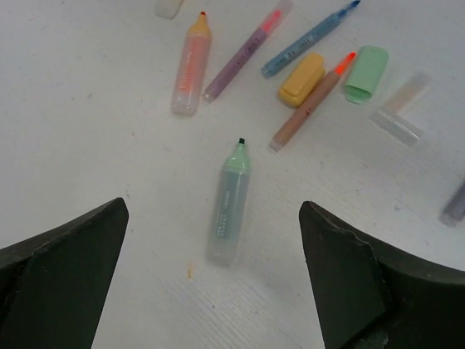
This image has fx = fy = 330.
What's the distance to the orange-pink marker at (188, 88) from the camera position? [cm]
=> 29.2 cm or so.
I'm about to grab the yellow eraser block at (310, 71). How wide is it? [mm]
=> It's about 21 mm across.
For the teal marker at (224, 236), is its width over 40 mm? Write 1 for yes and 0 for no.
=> 0
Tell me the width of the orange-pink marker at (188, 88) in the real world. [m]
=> 0.023 m, roughly.
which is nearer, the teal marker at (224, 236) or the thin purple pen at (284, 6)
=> The teal marker is nearer.
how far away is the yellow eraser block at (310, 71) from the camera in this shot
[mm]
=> I'd say 267 mm.
